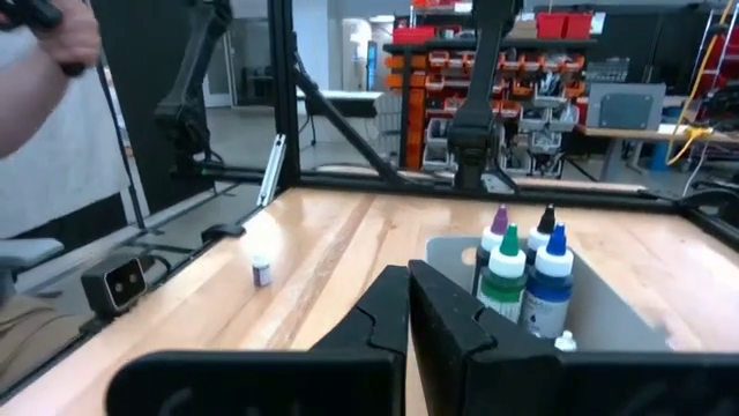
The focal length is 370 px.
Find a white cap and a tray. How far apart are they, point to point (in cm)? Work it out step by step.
White cap: pixel (552, 265), depth ≈ 29.3 cm
Tray: pixel (604, 322), depth ≈ 28.5 cm
Difference in the image plane ≈ 5.7 cm
Depth difference = 29.3 - 28.5 = 0.8 cm
Distance = sqrt(difference in the image plane^2 + depth difference^2) = sqrt(5.7^2 + 0.8^2) = 5.8 cm
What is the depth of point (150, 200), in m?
2.55
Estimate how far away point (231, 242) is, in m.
0.54
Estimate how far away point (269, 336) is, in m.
0.35
